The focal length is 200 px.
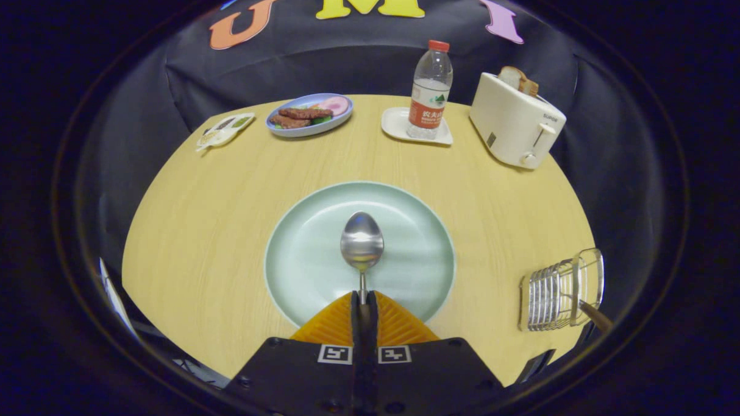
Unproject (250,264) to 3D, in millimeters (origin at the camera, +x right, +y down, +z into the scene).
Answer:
(-151, 82, 207)

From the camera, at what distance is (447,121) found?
412 mm

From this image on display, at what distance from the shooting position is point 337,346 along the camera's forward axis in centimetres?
6.3

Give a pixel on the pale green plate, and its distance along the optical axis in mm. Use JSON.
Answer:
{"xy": [302, 229], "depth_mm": 227}

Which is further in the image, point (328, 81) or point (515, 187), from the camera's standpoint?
point (328, 81)

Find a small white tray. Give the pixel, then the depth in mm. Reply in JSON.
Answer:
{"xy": [398, 126], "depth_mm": 379}

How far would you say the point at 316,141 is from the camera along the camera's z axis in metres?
0.36

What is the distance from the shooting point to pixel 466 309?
0.566ft

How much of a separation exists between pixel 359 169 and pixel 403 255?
0.17 meters

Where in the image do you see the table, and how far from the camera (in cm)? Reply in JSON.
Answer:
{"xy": [204, 217], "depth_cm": 24.9}

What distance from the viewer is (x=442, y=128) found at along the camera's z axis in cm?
37.3

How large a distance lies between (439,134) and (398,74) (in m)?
0.36

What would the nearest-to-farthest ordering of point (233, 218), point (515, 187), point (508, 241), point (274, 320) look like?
1. point (274, 320)
2. point (508, 241)
3. point (233, 218)
4. point (515, 187)

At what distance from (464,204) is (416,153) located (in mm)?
137

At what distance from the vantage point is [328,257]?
0.21 m

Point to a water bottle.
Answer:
(431, 89)

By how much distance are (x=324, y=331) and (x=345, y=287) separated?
11.2cm

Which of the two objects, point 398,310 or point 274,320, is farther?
point 274,320

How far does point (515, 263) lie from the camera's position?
0.660 feet

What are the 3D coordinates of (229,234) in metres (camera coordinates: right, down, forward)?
(-0.206, 0.045, 0.231)

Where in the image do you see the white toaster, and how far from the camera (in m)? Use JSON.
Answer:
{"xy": [515, 119], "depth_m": 0.226}

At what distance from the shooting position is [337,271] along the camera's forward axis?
203 mm

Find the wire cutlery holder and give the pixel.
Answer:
(558, 293)
